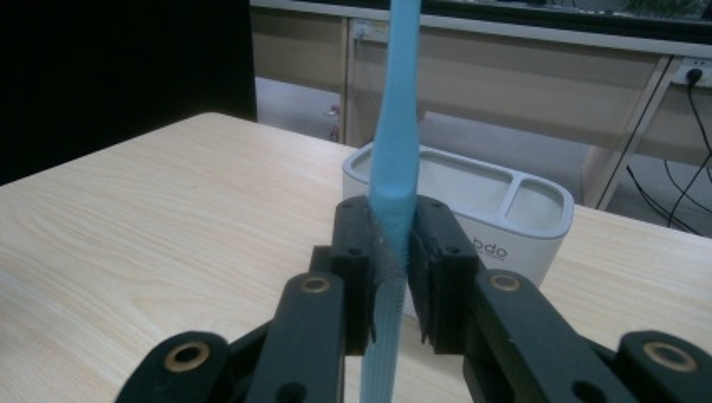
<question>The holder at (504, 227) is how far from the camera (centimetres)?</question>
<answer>around 20.5 cm</answer>
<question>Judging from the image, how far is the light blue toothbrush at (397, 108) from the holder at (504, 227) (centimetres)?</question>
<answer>around 15.2 cm</answer>
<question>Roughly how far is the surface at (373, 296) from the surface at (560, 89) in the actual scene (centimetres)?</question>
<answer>around 152.6 cm</answer>
